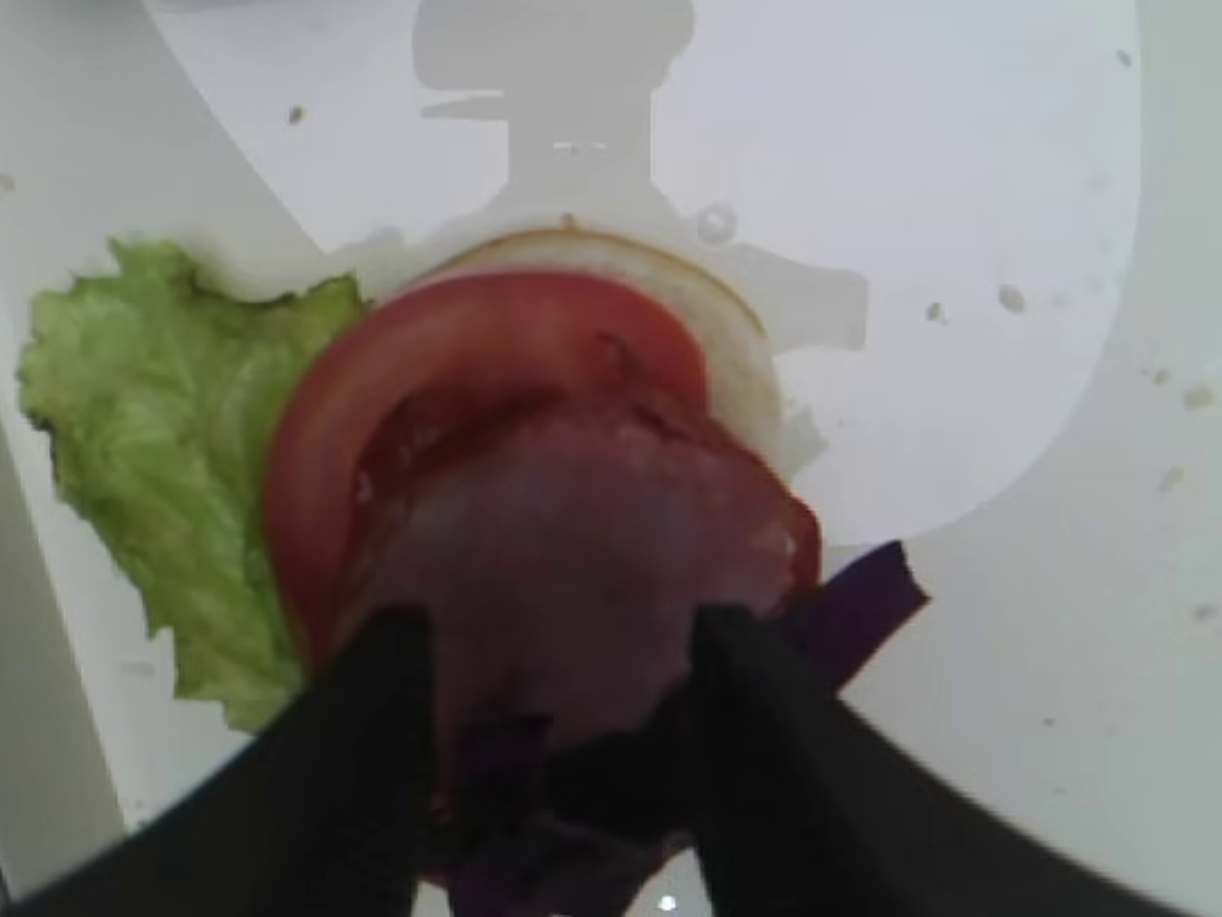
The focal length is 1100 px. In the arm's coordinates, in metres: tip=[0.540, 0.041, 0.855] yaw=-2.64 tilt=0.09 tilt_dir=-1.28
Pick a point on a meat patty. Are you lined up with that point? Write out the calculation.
Meat patty: pixel (601, 538)
Spot straight below the gripper: (560, 611)
Error right in the image ≈ 0.005 m
Error up in the image ≈ 0.010 m
Image right, in the arm's axes = (cos(yaw), sin(yaw)) = (cos(-2.64), sin(-2.64)) = (-0.877, -0.481)
Image up, in the arm's axes = (-sin(yaw), cos(yaw)) = (0.481, -0.877)
Move = error right * image right + error up * image up = 0.005 * (-0.877, -0.481) + 0.010 * (0.481, -0.877) = (0.000, -0.011) m
Target = tip + move = (0.540, 0.041) + (0.000, -0.011) = (0.540, 0.030) m
Distance to move = sqrt(0.000^2 + (-0.011)^2) = 0.011 m
Lined up (within 0.02 m)? 0.011 < 0.02, so yes
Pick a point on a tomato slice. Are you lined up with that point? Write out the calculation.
Tomato slice: pixel (373, 394)
Spot straight below the gripper: (560, 611)
Error right in the image ≈ -0.023 m
Error up in the image ≈ 0.026 m
Image right, in the arm's axes = (cos(yaw), sin(yaw)) = (cos(-2.64), sin(-2.64)) = (-0.877, -0.481)
Image up, in the arm's axes = (-sin(yaw), cos(yaw)) = (0.481, -0.877)
Move = error right * image right + error up * image up = -0.023 * (-0.877, -0.481) + 0.026 * (0.481, -0.877) = (0.033, -0.012) m
Target = tip + move = (0.540, 0.041) + (0.033, -0.012) = (0.573, 0.029) m
Distance to move = sqrt(0.033^2 + (-0.012)^2) = 0.035 m
Lined up (within 0.02 m)? 0.035 >= 0.02, so no
